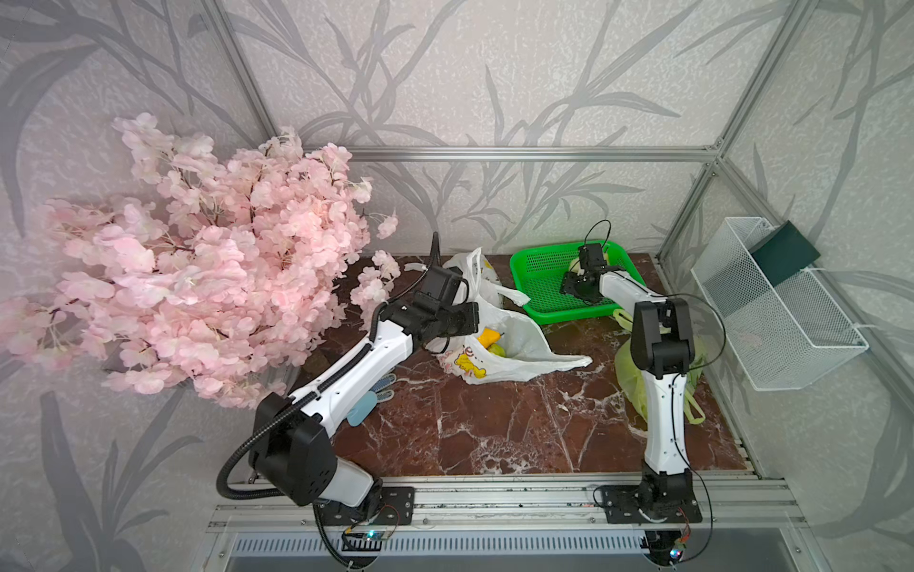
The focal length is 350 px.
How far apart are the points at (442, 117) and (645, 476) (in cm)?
94.1
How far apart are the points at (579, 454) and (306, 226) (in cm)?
75.1
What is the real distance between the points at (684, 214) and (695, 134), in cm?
25.6
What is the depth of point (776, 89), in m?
0.80
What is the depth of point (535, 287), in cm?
114.1
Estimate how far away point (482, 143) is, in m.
0.97
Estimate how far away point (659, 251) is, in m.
1.25
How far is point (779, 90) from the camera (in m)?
0.79
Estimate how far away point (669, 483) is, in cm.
64.9
